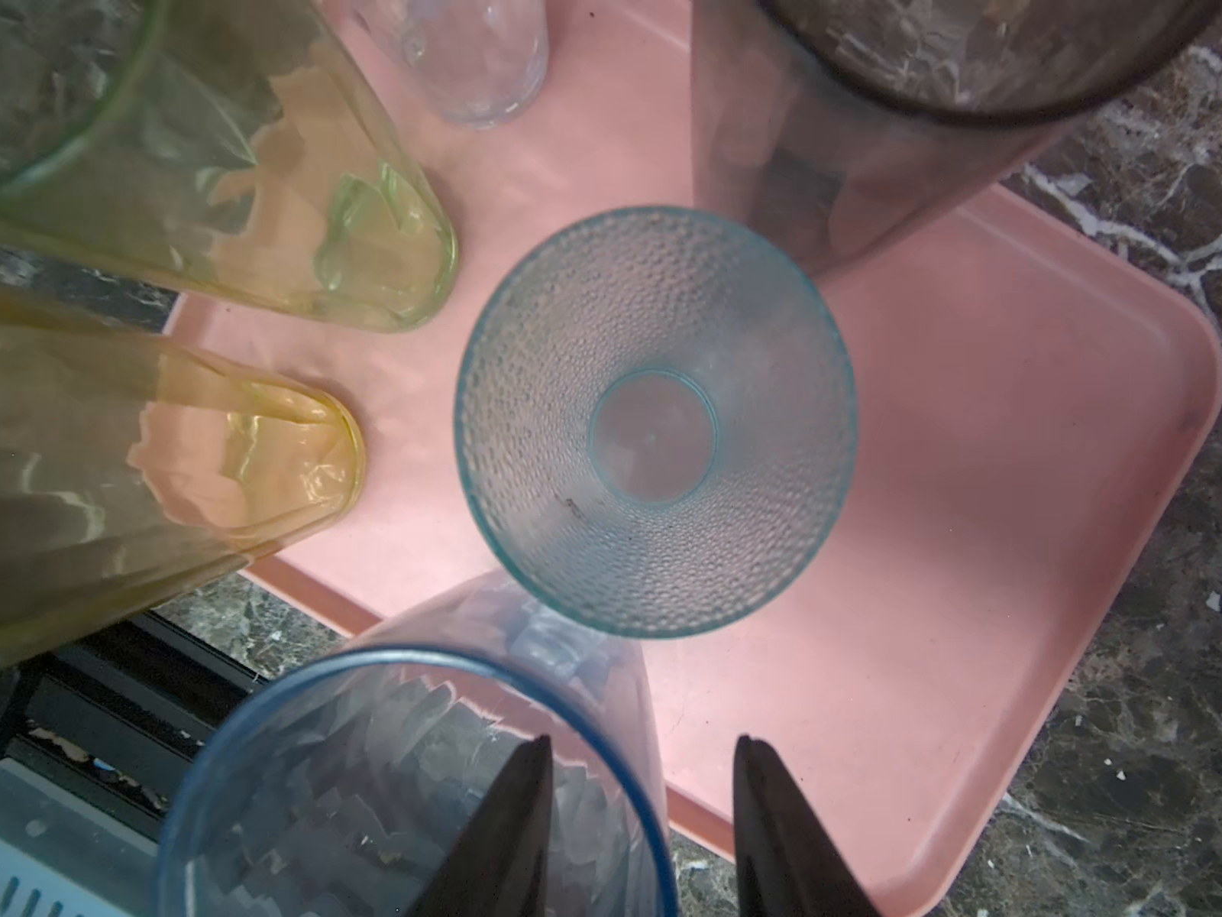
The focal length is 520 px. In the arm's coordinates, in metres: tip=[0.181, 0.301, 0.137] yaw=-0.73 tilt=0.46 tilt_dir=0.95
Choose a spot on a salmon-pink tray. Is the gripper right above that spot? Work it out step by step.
Salmon-pink tray: pixel (1039, 374)
Where the gripper would land: (633, 769)
Gap right in the image ≈ 0.161 m
Gap up in the image ≈ 0.086 m
Image right, in the arm's axes = (cos(yaw), sin(yaw)) = (cos(-0.73), sin(-0.73)) = (0.745, -0.667)
Image up, in the arm's axes = (-sin(yaw), cos(yaw)) = (0.667, 0.745)
Move = gap right × image right + gap up × image up = 0.161 × (0.745, -0.667) + 0.086 × (0.667, 0.745) = (0.177, -0.043) m
Goal = tip + move = (0.181, 0.301) + (0.177, -0.043) = (0.358, 0.258) m
Distance to move = √(0.177² + (-0.043)²) = 0.182 m
Lined up (within 0.02 m)? 0.182 ≥ 0.02, so no
